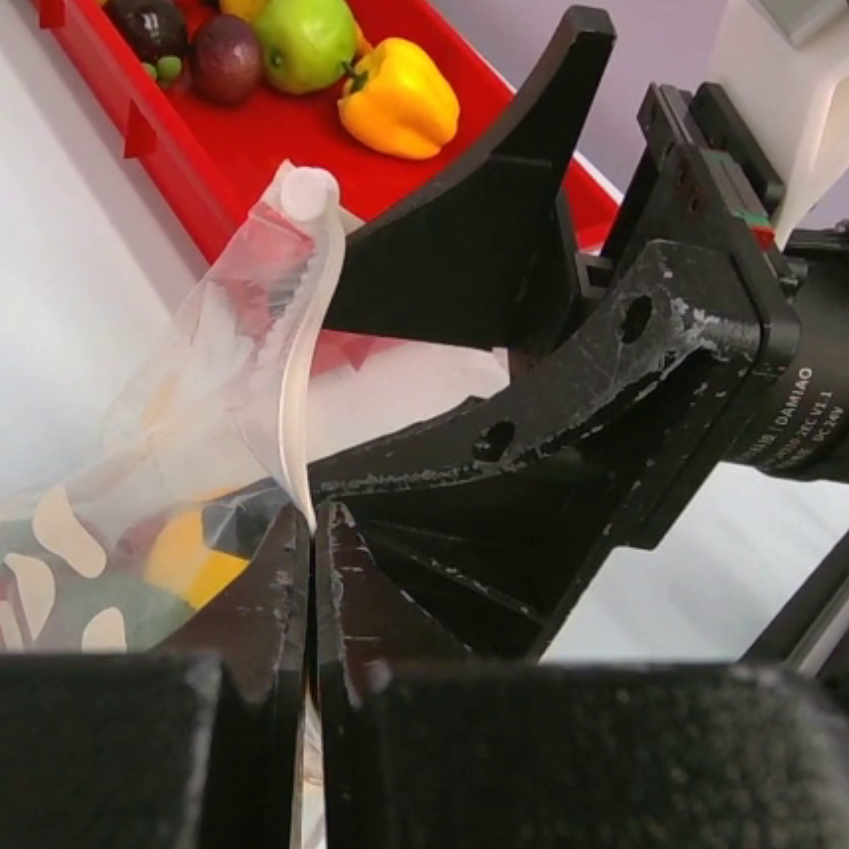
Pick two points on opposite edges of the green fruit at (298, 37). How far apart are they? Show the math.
True size ≈ 7.4 cm
Endpoints: (263, 46), (353, 24)
Apparent size = √((353 - 263)² + (46 - 24)²) = 93 px
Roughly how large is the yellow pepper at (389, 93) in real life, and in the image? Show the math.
True size ≈ 9.3 cm
Endpoints: (358, 62), (442, 146)
Apparent size = √((442 - 358)² + (146 - 62)²) = 119 px
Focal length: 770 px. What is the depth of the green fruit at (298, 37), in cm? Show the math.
Distance from the camera = focal length × true size / apparent size = 770 × 7.4 / 93 = 61.3 cm
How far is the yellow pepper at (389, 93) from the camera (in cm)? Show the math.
Distance from the camera = focal length × true size / apparent size = 770 × 9.3 / 119 = 60.2 cm
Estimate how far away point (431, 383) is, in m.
0.52
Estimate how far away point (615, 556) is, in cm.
49.3
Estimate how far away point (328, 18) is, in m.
0.59
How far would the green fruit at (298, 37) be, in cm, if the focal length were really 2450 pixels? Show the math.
Distance from the camera = focal length × true size / apparent size = 2450 × 7.4 / 93 = 194.9 cm
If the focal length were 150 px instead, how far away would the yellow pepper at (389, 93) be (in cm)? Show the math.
Distance from the camera = focal length × true size / apparent size = 150 × 9.3 / 119 = 11.7 cm
